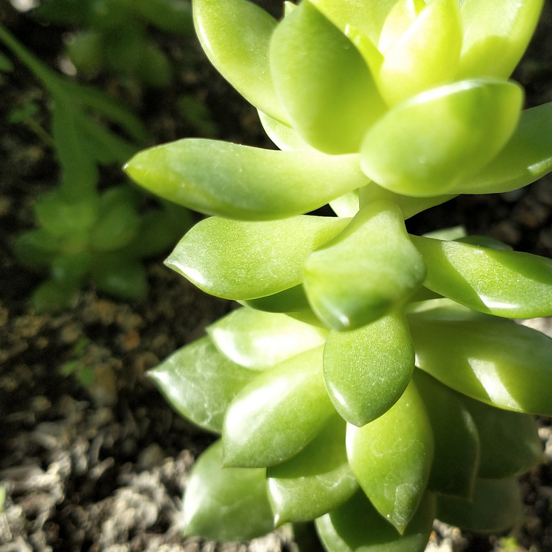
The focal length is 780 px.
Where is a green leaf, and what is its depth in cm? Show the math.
Location: (243, 177)
Opposite edges: (126, 171), (362, 183)
Apparent span = sqrt((362 - 126)**2 + (183 - 171)**2) = 236 px
Actual span ~ 3.1 cm
Depth = focal length * actual span / apparent span = 780 * 3.1 / 236 = 10.2 cm
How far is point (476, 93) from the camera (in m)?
0.090
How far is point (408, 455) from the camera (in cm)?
11.6
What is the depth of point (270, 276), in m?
0.111
